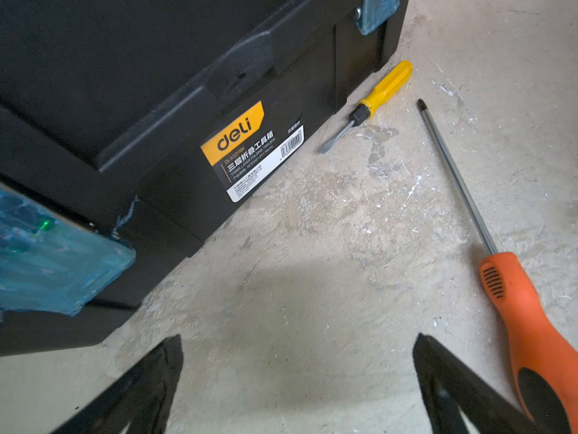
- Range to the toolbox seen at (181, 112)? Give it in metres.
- The camera is 0.119 metres from the toolbox seen at (181, 112).
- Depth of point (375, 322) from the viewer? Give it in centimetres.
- About 16.6 centimetres from the camera.
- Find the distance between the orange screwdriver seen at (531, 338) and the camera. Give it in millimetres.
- Somewhere near 127 millimetres.
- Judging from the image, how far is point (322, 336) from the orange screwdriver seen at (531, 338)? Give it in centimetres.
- Looks like 11.8 centimetres.
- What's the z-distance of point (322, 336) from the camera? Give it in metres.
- Approximately 0.169 metres.
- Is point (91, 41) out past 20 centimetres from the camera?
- No
